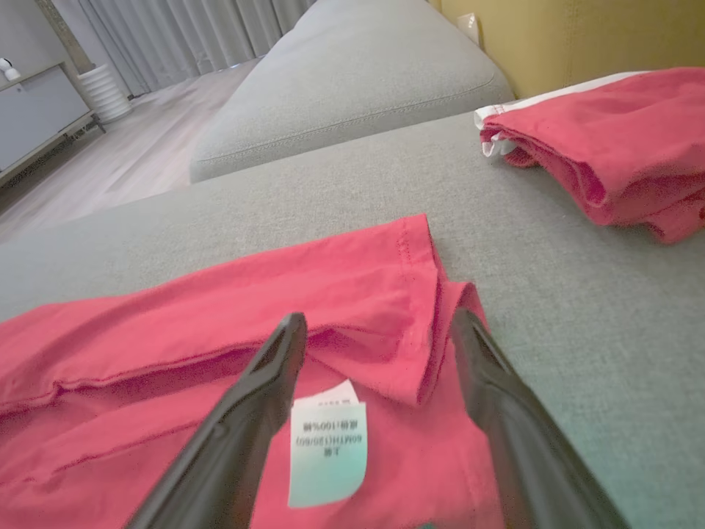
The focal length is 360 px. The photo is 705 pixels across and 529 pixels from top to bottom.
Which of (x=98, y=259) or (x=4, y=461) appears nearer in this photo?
(x=4, y=461)

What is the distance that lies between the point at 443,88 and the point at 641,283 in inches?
18.53

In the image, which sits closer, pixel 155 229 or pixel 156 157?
pixel 155 229

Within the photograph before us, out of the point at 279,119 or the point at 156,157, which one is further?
the point at 156,157

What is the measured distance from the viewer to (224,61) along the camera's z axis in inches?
137.56

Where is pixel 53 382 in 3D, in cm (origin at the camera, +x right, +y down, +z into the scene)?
(-15.3, 6.0, 18.5)

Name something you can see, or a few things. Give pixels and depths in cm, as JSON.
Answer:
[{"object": "garment", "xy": [197, 317], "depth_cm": 18.6}, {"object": "label", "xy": [329, 449], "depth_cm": 11.5}]

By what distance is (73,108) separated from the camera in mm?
2592

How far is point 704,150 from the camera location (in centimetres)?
14.0

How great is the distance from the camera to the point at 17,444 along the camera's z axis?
0.182 m

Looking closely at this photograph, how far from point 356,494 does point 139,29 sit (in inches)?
170.40

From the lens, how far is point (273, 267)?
0.210 meters

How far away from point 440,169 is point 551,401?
19.2 centimetres

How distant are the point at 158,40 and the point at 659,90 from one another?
4.189 meters

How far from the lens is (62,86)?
252.1 cm

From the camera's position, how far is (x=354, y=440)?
0.117m

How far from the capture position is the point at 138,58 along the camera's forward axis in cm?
352.1

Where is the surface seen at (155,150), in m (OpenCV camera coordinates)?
(-1.048, -0.601, 2.026)
